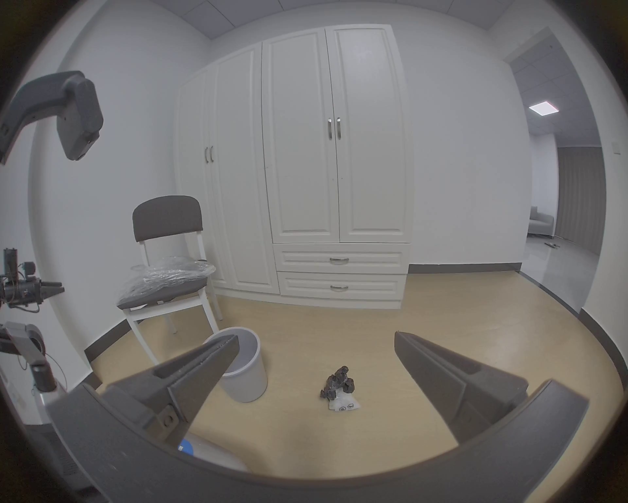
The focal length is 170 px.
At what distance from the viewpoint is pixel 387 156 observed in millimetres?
735

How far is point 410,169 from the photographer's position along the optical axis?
2.394 feet

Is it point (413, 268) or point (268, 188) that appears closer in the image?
point (268, 188)

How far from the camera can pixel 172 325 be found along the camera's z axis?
0.81m

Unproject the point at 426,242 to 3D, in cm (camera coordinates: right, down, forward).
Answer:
(99.9, -8.8, 134.5)

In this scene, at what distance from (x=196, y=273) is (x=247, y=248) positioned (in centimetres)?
50.5

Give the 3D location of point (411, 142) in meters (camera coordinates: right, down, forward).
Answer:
(0.484, -0.543, 0.681)

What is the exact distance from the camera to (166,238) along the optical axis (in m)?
1.13

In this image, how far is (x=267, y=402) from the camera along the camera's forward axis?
0.51 meters

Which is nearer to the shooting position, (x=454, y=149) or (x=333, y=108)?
(x=333, y=108)

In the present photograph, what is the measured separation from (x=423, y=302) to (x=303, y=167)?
1.15 meters

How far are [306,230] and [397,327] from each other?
2.465 ft

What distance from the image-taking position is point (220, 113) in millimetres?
797

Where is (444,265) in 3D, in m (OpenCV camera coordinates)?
(1.237, 0.129, 1.361)

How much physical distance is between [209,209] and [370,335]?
1269 millimetres

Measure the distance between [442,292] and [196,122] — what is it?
2174 millimetres

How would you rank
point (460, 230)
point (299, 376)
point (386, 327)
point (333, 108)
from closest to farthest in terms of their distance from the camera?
point (299, 376), point (333, 108), point (386, 327), point (460, 230)

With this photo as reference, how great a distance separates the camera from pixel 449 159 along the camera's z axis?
107.5cm

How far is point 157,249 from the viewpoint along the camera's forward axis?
3.467 ft

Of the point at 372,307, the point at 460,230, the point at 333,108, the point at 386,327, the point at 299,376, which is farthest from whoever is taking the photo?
the point at 460,230

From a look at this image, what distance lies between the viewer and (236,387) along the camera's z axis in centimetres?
43.9

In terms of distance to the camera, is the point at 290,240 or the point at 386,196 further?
the point at 290,240

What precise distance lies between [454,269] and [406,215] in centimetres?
108.3
